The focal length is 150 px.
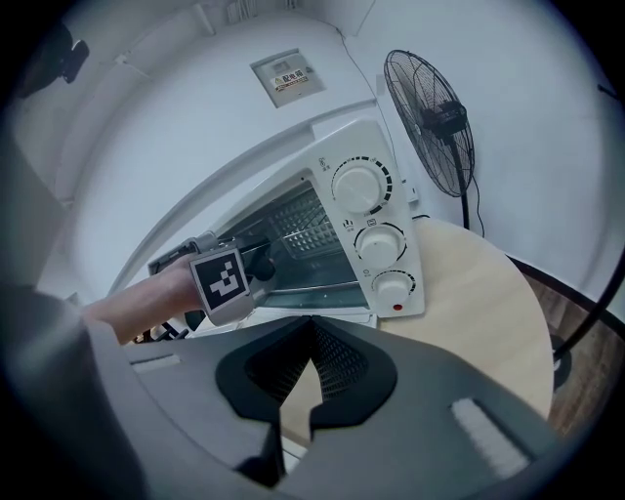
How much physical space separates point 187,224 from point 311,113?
4.687 ft

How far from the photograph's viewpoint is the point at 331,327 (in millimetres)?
86

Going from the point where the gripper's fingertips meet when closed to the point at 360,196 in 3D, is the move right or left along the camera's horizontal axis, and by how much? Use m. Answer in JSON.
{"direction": "right", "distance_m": 0.043}

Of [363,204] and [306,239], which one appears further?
[306,239]

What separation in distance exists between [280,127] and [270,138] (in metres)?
0.108

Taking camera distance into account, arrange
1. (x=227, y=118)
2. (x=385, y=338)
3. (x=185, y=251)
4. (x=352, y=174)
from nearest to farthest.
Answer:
(x=385, y=338), (x=352, y=174), (x=185, y=251), (x=227, y=118)

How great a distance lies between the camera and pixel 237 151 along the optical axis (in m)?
0.915

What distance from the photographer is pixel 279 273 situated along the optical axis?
0.480 m

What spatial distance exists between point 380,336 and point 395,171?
0.397ft

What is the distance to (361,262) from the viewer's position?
16.2 cm

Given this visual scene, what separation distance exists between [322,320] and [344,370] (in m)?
0.035

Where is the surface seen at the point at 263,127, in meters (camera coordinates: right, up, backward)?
(-0.379, 0.875, -0.886)

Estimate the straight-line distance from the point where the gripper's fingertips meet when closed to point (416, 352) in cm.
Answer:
7.7

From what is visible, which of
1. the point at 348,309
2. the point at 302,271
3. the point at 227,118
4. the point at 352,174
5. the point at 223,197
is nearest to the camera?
the point at 352,174

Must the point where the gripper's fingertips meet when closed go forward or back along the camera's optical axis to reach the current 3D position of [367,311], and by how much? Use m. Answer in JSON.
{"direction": "forward", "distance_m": 0.110}

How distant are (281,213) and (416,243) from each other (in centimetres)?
41.2

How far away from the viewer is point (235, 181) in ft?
3.603

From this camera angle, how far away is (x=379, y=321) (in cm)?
21.7

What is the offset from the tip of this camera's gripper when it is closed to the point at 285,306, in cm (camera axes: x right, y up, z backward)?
(-6.3, -9.3, -23.1)

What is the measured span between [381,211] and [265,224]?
0.422 m

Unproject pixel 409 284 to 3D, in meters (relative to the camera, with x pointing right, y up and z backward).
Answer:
(0.111, -0.046, -0.152)

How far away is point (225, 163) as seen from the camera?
3.041ft

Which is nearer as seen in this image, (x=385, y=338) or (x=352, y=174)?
(x=385, y=338)

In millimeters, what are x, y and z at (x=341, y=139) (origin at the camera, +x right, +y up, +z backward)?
(22, 87, -104)

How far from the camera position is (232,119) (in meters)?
0.824

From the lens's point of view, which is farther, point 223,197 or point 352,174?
point 223,197

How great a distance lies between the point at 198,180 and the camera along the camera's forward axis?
0.926 meters
